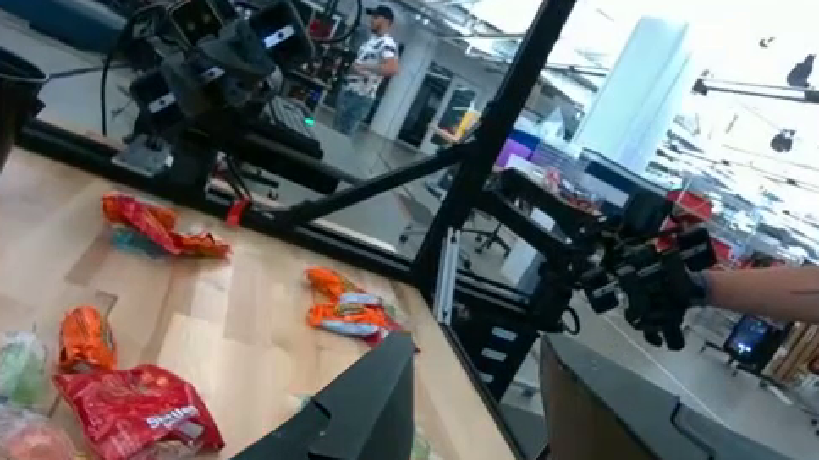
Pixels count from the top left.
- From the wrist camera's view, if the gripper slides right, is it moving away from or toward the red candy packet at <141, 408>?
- away from
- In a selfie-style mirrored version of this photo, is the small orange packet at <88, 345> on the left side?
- no
